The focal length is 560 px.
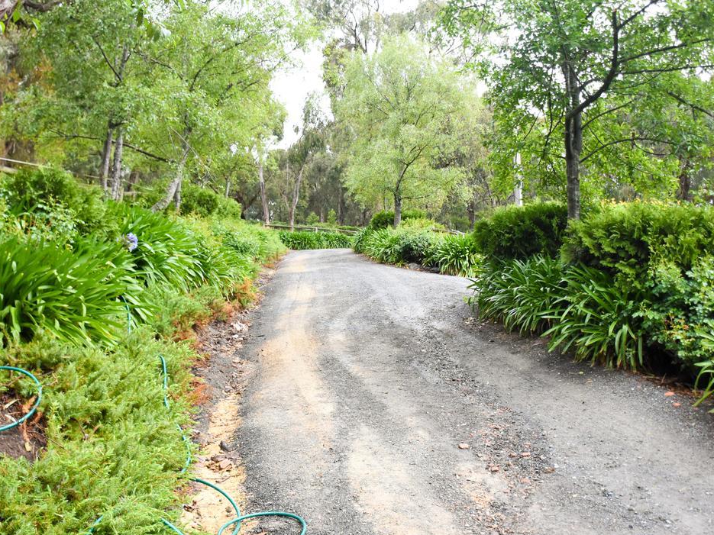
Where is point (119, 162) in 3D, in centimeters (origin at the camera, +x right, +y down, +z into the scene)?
(-523, -231, 1256)

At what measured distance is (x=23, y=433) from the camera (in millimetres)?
3283

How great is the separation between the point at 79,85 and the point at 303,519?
37.1 ft

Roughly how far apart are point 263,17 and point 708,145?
10.5 metres

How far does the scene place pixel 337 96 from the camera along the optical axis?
123 ft

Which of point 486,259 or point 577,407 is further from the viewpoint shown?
point 486,259

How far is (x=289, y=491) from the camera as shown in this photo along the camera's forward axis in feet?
12.2

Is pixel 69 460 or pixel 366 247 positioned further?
pixel 366 247

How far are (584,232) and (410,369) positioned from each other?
95.3 inches

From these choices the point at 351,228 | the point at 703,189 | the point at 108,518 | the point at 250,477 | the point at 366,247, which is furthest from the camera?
the point at 351,228

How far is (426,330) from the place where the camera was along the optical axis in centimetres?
750

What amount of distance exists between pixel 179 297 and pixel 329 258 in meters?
12.9

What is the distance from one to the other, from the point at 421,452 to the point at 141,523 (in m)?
2.05

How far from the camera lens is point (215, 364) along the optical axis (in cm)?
631

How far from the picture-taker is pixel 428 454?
4.21 meters

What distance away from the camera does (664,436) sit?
13.3 feet

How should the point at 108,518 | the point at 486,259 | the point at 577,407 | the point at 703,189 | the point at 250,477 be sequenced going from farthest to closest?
the point at 486,259, the point at 703,189, the point at 577,407, the point at 250,477, the point at 108,518

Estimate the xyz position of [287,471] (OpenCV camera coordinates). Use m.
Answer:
(-0.49, 1.45, 3.99)

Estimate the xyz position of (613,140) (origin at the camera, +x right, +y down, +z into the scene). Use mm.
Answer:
(3692, -1822, 7817)

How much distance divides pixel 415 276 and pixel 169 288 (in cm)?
657

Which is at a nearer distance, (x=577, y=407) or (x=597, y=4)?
(x=577, y=407)

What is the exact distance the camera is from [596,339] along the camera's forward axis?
5.30 meters

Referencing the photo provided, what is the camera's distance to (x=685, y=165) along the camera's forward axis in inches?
296
